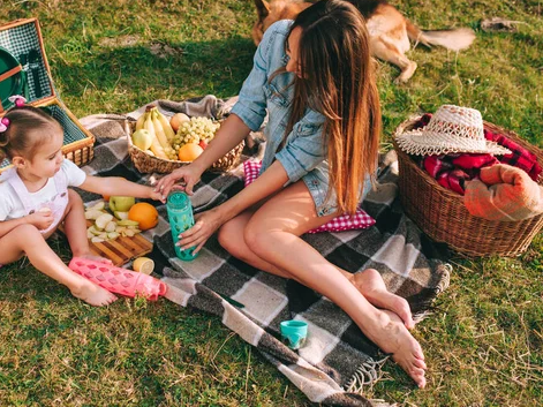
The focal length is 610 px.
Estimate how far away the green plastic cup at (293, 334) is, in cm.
330.9
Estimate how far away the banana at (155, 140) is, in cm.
448.8
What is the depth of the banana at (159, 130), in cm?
458.6
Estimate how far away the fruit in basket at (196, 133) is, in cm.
448.4
